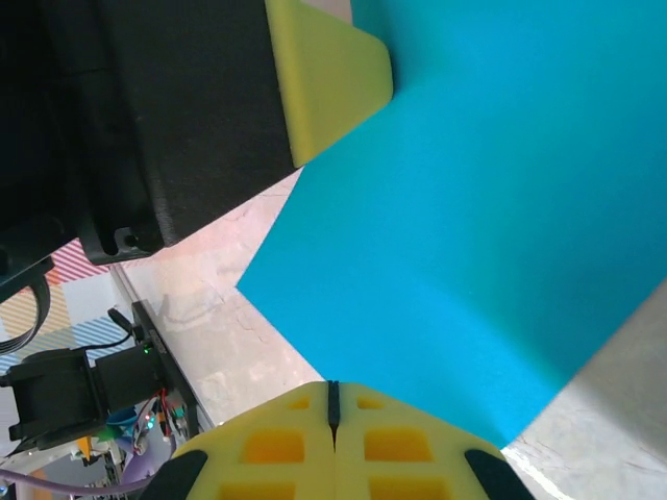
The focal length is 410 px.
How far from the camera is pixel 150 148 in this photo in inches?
3.37

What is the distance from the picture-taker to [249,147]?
8.8cm

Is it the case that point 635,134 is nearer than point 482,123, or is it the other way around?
point 635,134

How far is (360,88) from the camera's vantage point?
9.9 centimetres

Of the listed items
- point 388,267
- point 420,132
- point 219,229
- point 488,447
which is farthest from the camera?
point 219,229

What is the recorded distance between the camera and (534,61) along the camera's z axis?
0.266 feet

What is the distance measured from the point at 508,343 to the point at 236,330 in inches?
7.39

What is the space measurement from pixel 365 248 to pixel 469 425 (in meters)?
0.061

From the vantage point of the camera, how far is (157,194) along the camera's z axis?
0.089 m

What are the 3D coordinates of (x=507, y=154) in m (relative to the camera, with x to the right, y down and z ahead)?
(0.039, -0.021, 0.090)

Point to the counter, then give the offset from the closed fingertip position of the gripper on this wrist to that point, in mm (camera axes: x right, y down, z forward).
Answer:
(251, 333), offset (-46, 13, 144)

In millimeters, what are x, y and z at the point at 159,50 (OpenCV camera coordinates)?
(-33, -39, 79)

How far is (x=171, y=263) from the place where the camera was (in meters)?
0.350

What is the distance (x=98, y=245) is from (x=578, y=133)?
0.105m

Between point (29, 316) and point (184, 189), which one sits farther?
point (29, 316)

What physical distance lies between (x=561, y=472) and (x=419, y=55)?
0.107 m

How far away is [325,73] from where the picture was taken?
9.0cm

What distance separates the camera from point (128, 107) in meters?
0.083
